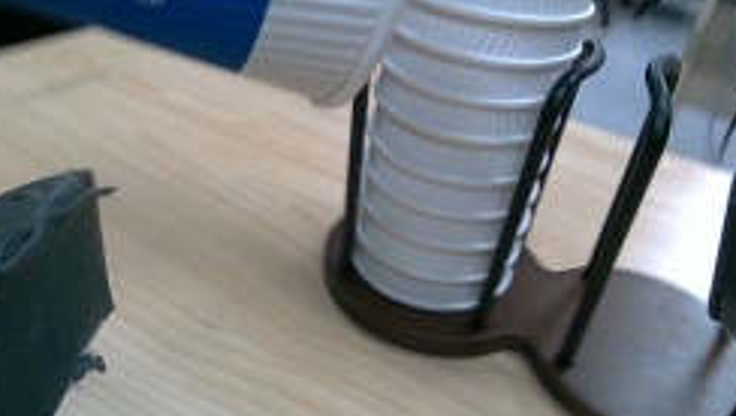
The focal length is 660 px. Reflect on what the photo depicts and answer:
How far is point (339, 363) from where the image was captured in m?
0.28

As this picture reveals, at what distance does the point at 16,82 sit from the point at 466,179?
0.34 metres

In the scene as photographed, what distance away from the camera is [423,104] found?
0.24m

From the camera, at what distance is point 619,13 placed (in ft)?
11.09

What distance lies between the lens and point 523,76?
23.2 centimetres

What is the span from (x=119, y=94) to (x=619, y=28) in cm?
316.3

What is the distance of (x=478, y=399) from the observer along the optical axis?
27.0 centimetres

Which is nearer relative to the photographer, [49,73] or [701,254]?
[701,254]

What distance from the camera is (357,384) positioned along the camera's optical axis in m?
0.27

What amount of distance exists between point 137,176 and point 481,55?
0.22m

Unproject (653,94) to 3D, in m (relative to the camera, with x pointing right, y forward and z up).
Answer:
(0.097, 0.222, 0.039)

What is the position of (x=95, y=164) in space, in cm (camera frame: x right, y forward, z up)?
(-15.6, 36.9, 2.5)

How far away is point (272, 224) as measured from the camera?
347 millimetres

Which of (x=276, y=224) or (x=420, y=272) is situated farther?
(x=276, y=224)

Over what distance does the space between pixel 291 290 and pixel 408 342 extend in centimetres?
6.0

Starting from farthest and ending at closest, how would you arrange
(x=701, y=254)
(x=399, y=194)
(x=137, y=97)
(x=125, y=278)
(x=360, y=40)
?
1. (x=137, y=97)
2. (x=701, y=254)
3. (x=125, y=278)
4. (x=399, y=194)
5. (x=360, y=40)

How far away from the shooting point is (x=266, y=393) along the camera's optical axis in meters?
0.26

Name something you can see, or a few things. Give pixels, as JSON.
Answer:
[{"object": "rack", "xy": [559, 308]}]
